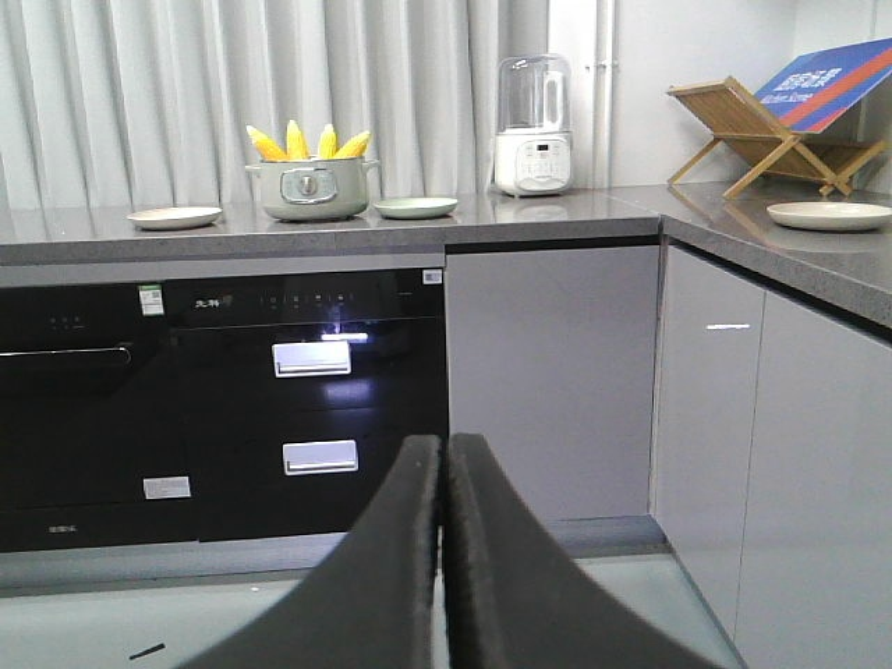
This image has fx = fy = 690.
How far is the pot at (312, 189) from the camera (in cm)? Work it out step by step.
Actual span ≈ 12.7 cm
Edge pixels: (311, 159), (314, 219)
Span in pixels = √((314 - 311)² + (219 - 159)²) = 60 px
Depth = focal length × actual span / span in pixels = 690 × 12.7 / 60 = 146.1 cm
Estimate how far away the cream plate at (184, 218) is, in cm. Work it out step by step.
Actual span ≈ 18.7 cm
Edge pixels: (128, 218), (216, 218)
Span in pixels = 216 - 128 = 88 px
Depth = focal length × actual span / span in pixels = 690 × 18.7 / 88 = 146.6 cm
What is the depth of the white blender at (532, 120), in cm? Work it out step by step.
Actual span ≈ 36.2 cm
Edge pixels: (532, 56), (532, 194)
Span in pixels = 194 - 56 = 138 px
Depth = focal length × actual span / span in pixels = 690 × 36.2 / 138 = 181.0 cm
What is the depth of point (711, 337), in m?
1.25
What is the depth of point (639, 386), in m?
1.56
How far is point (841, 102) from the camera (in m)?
1.50
